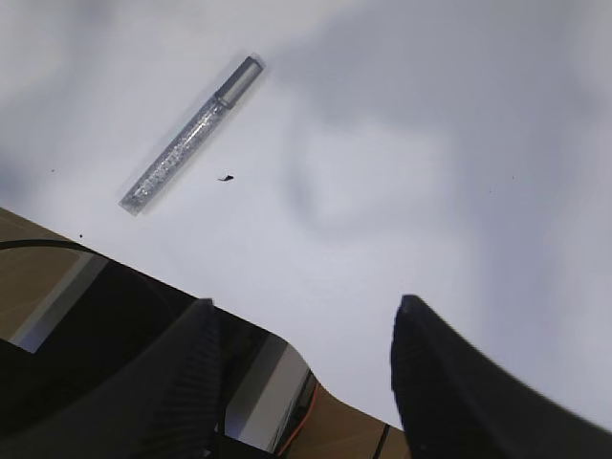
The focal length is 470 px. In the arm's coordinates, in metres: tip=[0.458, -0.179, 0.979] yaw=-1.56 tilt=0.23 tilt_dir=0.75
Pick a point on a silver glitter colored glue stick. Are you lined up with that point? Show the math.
Silver glitter colored glue stick: pixel (205, 121)
Going straight down, the gripper lands at: (342, 176)
Offset right in the picture ≈ -0.086 m
Offset up in the picture ≈ 0.034 m
Picture right, in the arm's axes = (cos(yaw), sin(yaw)) = (cos(-1.56), sin(-1.56)) = (0.011, -1.000)
Picture up, in the arm's axes = (-sin(yaw), cos(yaw)) = (1.000, 0.011)
Move = offset right × picture right + offset up × picture up = -0.086 × (0.011, -1.000) + 0.034 × (1.000, 0.011) = (0.033, 0.086) m
New position = tip + move = (0.458, -0.179) + (0.033, 0.086) = (0.491, -0.093) m
Distance to move = √(0.033² + 0.086²) = 0.092 m
Lined up (within 0.02 m)? 0.092 ≥ 0.02, so no
